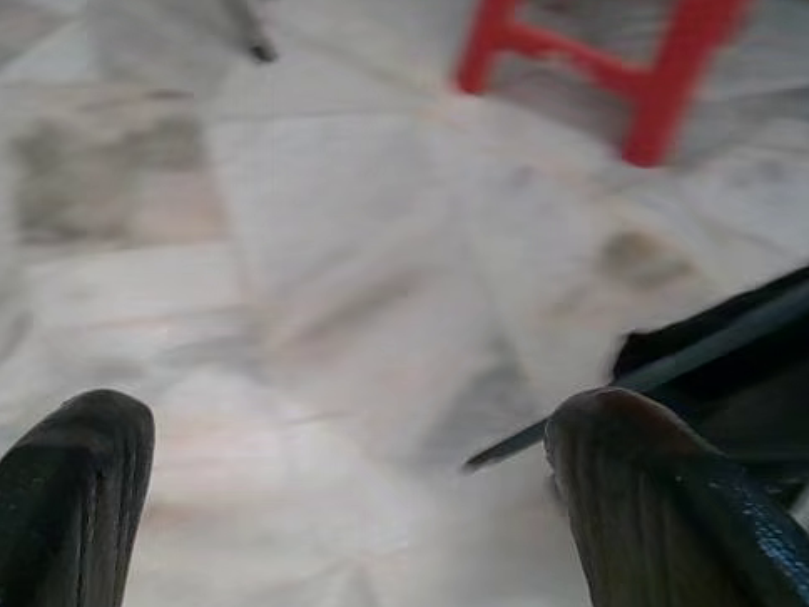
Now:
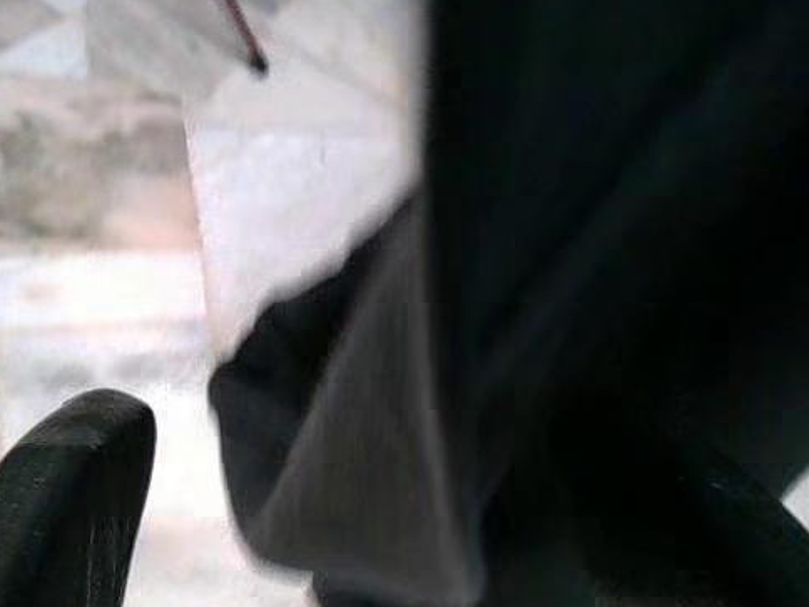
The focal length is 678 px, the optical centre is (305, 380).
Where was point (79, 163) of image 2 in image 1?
[102, 164]
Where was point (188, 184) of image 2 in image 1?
[211, 176]
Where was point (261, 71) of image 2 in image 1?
[264, 60]
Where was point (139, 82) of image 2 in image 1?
[148, 81]
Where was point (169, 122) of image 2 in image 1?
[185, 118]
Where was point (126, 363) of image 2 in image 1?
[174, 352]
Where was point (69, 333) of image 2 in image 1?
[115, 329]
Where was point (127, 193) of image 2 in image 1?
[154, 189]
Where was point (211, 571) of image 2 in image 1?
[276, 535]
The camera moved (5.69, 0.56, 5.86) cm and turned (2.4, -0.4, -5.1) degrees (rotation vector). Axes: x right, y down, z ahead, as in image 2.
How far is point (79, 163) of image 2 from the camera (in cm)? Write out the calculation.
Match in image 1: (102, 164)
Lens distortion: small
Without the rotation = (102, 164) rotated by (-2.4, 0.4, 5.1) degrees = (128, 179)
Parallax in x = 128 - 79 = 49 px
Pixels from centre = 128 - 305 = -177 px
Depth = (focal length * move right - pixels from centre * move ahead) / parallax = (678 * 5.69 - (-177) * 5.86) / 49 = (3857.82 - (-1037.22)) / 49 = 4895.04 / 49 = 99.9 cm
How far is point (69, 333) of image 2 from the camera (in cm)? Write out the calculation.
Match in image 1: (115, 329)
Lens distortion: small
Without the rotation = (115, 329) rotated by (-2.4, 0.4, 5.1) degrees = (125, 341)
Parallax in x = 125 - 69 = 56 px
Pixels from centre = 125 - 305 = -180 px
Depth = (focal length * move right - pixels from centre * move ahead) / parallax = (678 * 5.69 - (-180) * 5.86) / 56 = (3857.82 - (-1054.8)) / 56 = 4912.62 / 56 = 87.7 cm
